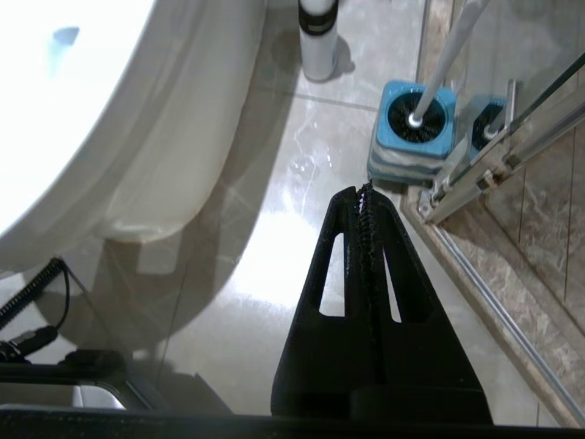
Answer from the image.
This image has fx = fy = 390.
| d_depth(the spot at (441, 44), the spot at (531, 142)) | 0.354 m |
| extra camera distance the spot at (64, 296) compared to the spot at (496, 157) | 0.317 m |
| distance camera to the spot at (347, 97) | 0.698 m |
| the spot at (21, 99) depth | 0.486 m |
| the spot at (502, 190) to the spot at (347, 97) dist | 0.305 m |
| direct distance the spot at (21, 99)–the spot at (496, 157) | 0.534 m |
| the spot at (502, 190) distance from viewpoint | 0.609 m |
